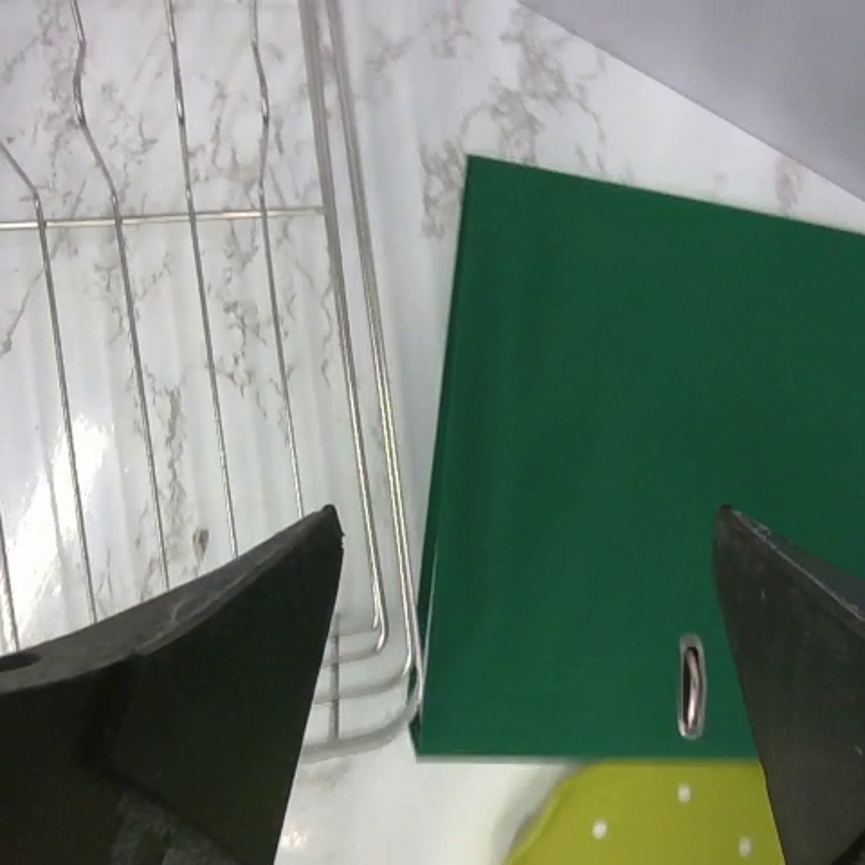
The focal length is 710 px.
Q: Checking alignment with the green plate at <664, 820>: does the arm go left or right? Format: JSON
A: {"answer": "right"}
